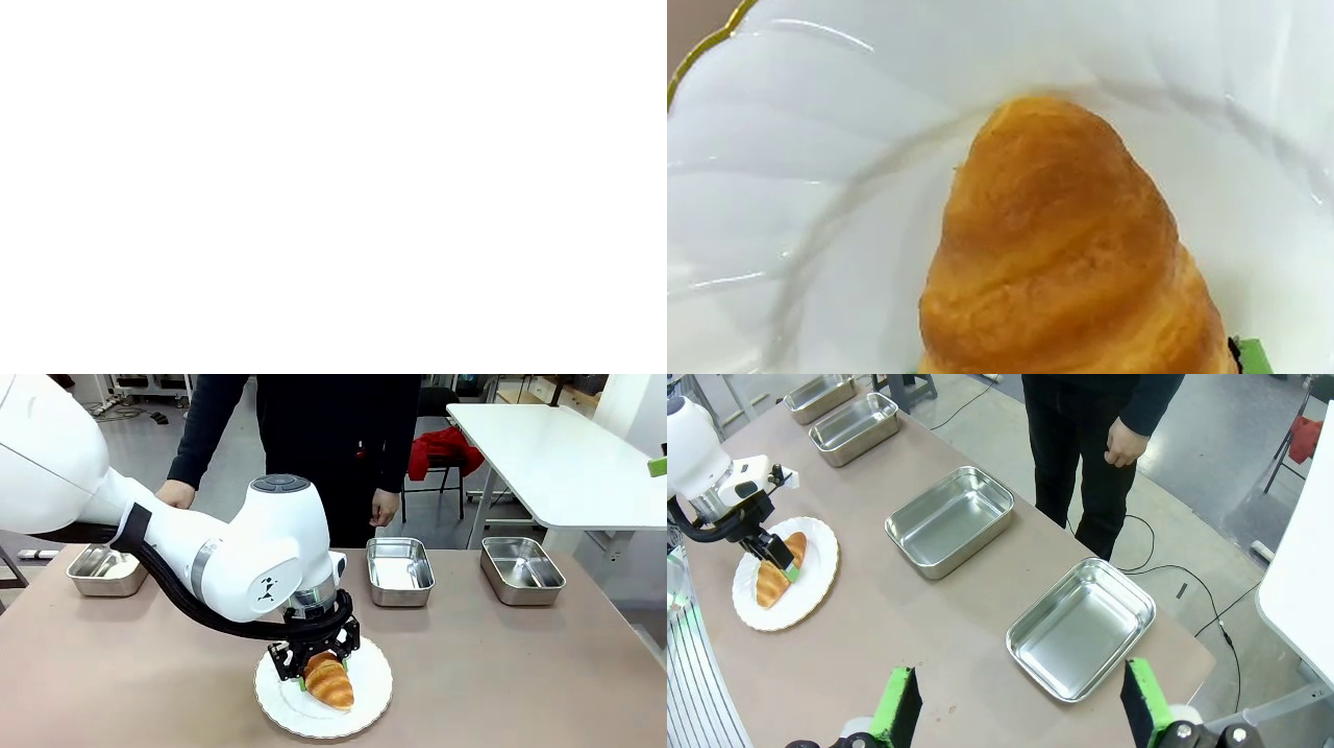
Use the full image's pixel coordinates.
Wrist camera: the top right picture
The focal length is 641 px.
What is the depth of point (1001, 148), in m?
0.102
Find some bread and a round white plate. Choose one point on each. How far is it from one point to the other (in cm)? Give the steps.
Bread: at (1066, 357), depth: about 10.2 cm
Round white plate: at (821, 179), depth: about 11.6 cm
Offset across the image: about 5.4 cm
Depth offset = 11.6 - 10.2 = 1.4 cm
Distance = sqrt(offset across the image^2 + depth offset^2) = sqrt(5.4^2 + 1.4^2) = 5.6 cm
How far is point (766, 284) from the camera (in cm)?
12.5
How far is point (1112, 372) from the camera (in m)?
0.103
